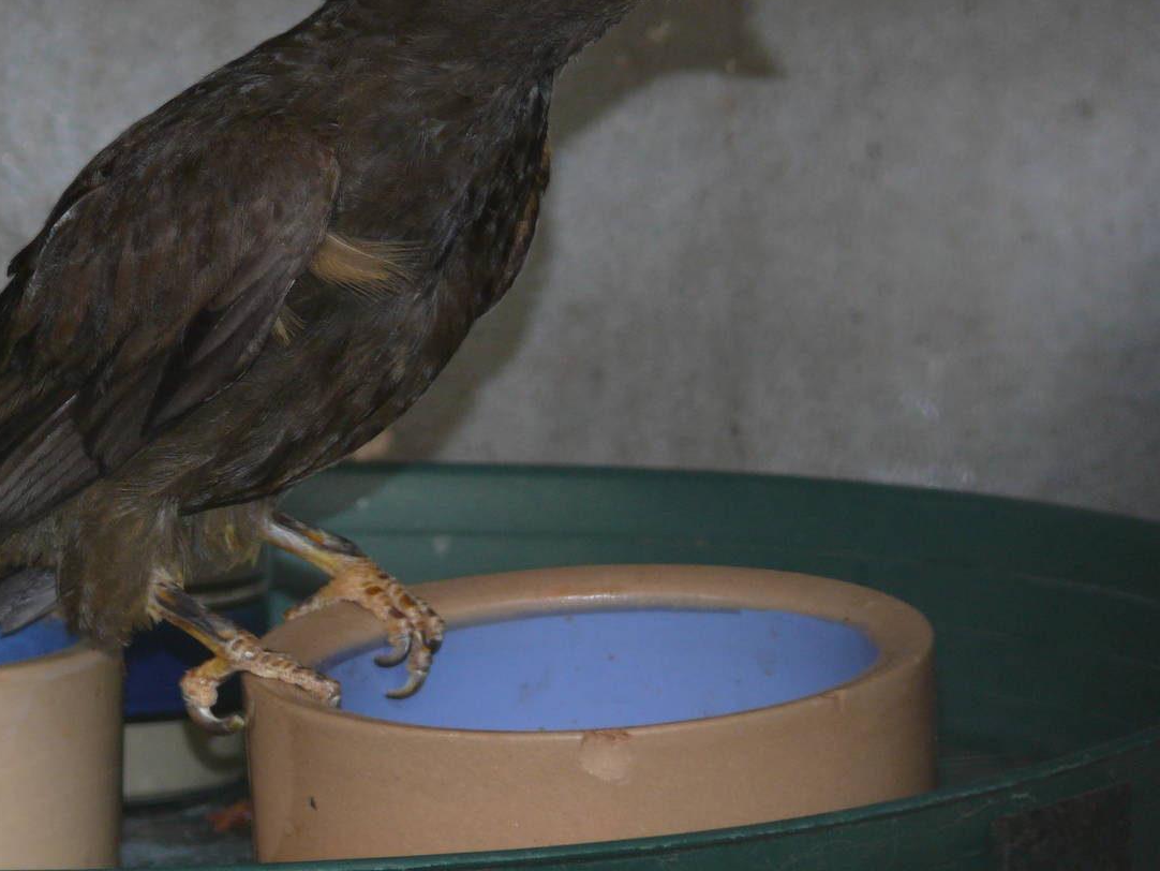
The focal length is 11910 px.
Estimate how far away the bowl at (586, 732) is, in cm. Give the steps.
Opposite edges: (247, 732), (934, 676)
True size ≈ 15.1 cm
Size in pixels = √((934 - 247)² + (732 - 676)²) = 689 px
Depth = focal length · true size / size in pixels = 11910 · 15.1 / 689 = 261.0 cm
